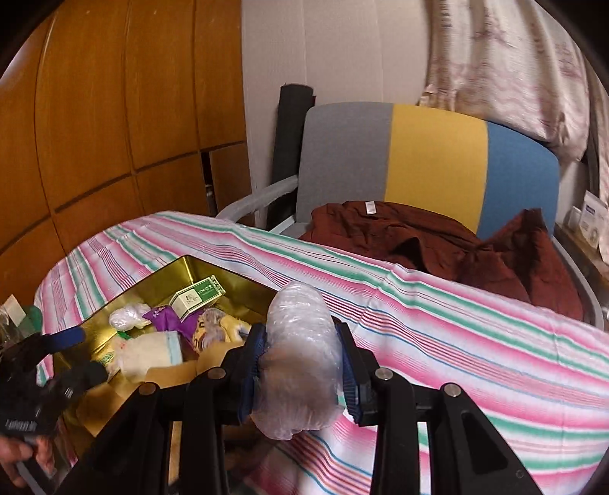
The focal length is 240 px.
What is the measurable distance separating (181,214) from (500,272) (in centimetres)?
87.3

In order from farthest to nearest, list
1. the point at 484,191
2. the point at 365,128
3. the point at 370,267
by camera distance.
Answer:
the point at 365,128 → the point at 484,191 → the point at 370,267

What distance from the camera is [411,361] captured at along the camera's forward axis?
213mm

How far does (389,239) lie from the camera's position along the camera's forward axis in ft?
2.287

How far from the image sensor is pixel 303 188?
0.989 metres

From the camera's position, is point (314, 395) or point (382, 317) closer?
point (314, 395)

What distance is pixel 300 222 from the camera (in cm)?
103.6

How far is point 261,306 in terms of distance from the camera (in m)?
0.282

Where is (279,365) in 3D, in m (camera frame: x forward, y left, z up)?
(0.082, 0.010, -0.045)

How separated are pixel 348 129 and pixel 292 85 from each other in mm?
414

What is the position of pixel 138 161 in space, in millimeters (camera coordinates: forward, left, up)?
(744, 677, 371)

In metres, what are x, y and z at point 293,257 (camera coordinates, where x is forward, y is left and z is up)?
(0.409, 0.020, -0.017)

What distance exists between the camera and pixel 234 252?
41.9cm

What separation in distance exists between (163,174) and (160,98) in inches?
14.38

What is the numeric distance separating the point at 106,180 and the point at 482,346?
1.136m

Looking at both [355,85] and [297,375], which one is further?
[355,85]

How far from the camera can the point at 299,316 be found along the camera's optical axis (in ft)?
0.330

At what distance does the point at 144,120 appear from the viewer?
2.311ft

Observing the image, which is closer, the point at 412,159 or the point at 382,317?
the point at 382,317

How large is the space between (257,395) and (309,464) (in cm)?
12.6

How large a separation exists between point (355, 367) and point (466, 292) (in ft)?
1.107

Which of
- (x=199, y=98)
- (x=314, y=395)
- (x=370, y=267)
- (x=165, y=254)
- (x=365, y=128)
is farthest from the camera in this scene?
(x=199, y=98)

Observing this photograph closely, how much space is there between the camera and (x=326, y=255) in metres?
0.413
